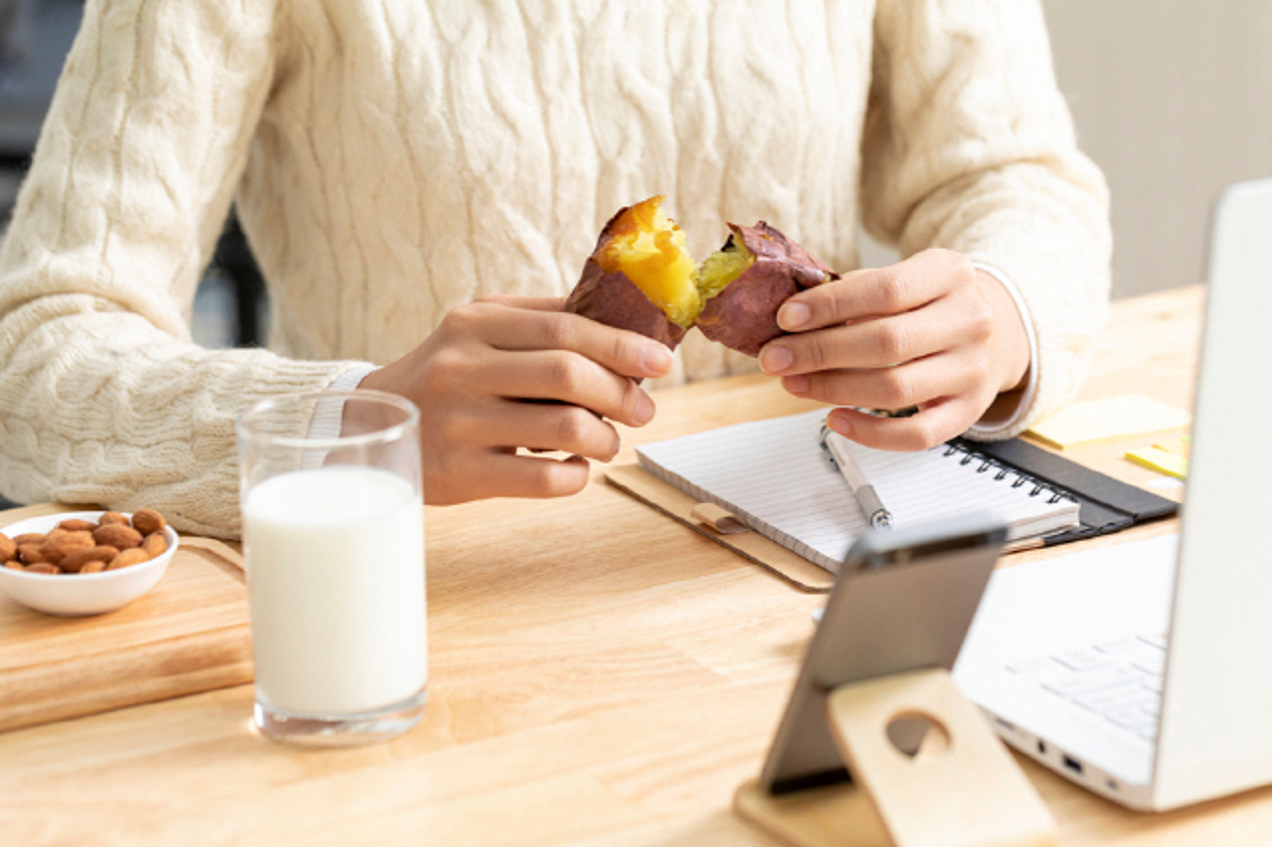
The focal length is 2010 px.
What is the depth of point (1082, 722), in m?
0.702
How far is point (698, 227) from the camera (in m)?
1.154
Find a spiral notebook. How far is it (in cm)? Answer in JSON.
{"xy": [827, 506], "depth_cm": 89.8}
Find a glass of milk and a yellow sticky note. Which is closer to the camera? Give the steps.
Glass of milk: at (332, 565), depth ≈ 69.7 cm
Yellow sticky note: at (1110, 422), depth ≈ 100.2 cm
Comparison: 69.7 < 100.2
Closer to the camera: glass of milk
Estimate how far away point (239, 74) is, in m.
1.022
